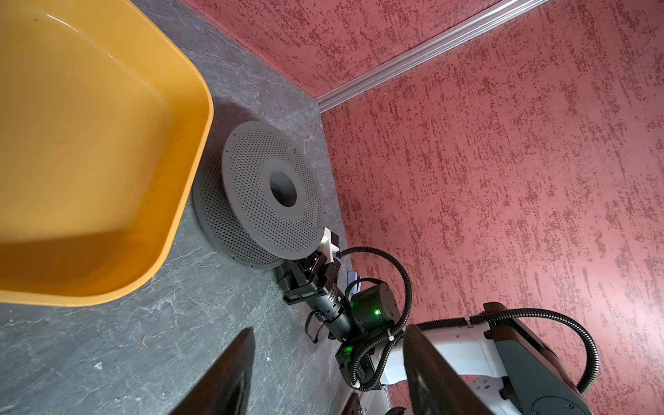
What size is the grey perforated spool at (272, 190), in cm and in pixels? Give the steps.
Actual size ≈ 19.3 cm
Edges: (237, 127), (308, 254)
Size in the image = √((308 − 237)² + (254 − 127)²) = 145 px
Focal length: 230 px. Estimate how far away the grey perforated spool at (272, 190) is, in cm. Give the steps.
Distance = focal length × actual size ÷ size in the image = 230 × 19.3 ÷ 145 = 30.6 cm
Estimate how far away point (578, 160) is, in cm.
52.4
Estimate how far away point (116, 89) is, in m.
0.248
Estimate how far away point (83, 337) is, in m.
0.193
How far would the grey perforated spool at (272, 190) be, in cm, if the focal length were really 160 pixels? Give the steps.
Distance = focal length × actual size ÷ size in the image = 160 × 19.3 ÷ 145 = 21.3 cm
